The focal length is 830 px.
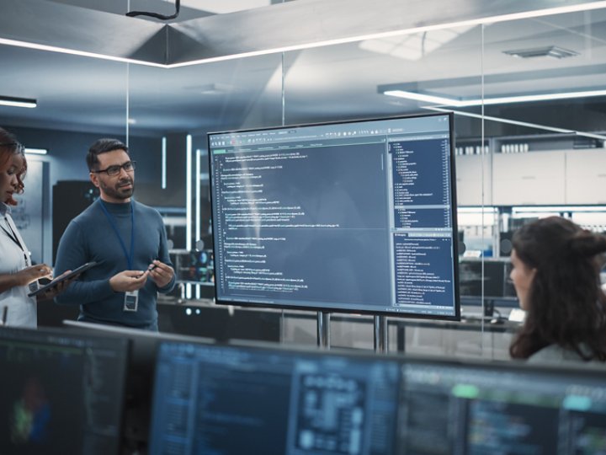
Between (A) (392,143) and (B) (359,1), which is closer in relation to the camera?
(A) (392,143)

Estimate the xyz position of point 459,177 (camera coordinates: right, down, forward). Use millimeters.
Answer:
(700, -223, 3704)

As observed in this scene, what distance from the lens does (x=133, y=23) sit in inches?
169

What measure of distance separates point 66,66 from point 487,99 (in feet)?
7.38

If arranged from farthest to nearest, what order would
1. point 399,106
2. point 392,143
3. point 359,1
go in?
1. point 399,106
2. point 359,1
3. point 392,143

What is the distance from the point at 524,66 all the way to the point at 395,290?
64.7 inches

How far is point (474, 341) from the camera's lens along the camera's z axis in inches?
163

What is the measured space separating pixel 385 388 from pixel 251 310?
3470mm

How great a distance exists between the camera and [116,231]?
3440 millimetres

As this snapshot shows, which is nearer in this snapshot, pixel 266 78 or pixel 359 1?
pixel 359 1

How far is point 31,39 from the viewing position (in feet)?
12.8

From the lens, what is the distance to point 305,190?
3.04m

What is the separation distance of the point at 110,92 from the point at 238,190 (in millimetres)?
2098

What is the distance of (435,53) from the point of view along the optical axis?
13.4ft

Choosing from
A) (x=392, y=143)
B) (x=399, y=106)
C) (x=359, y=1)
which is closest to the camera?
(x=392, y=143)

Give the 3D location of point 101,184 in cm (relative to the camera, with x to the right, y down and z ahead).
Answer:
(-86, -18, 352)

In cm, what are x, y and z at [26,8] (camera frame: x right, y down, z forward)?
(-130, -103, 389)

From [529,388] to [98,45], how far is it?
346cm

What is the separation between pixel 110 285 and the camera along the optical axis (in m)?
3.26

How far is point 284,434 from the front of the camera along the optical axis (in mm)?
1422

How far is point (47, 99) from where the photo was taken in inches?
192

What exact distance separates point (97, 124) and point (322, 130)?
245 cm

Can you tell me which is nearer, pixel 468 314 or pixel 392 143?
pixel 392 143
